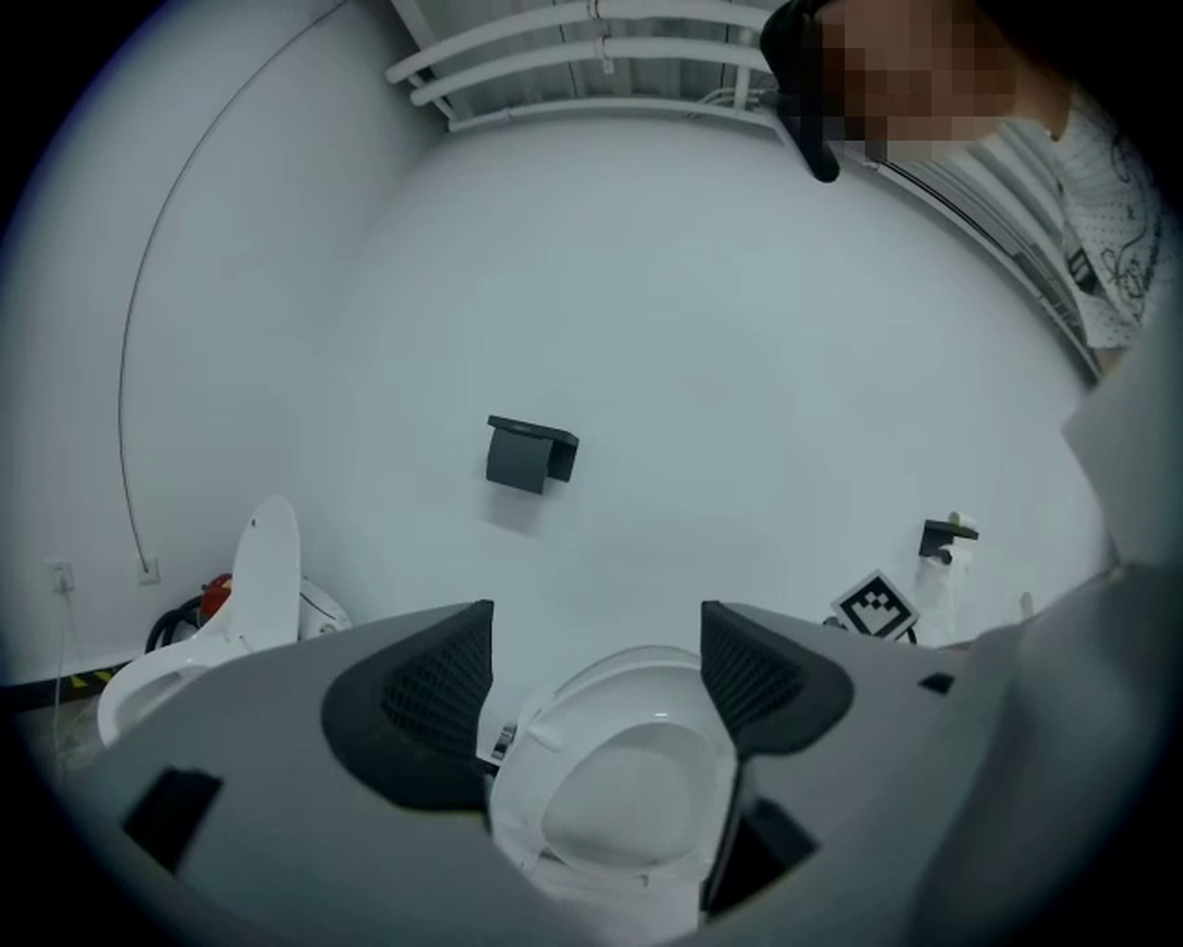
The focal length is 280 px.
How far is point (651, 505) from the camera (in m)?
0.586
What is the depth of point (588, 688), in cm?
30.7
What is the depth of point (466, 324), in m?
0.672
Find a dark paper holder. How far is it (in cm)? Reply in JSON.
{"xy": [531, 454], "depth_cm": 52.0}
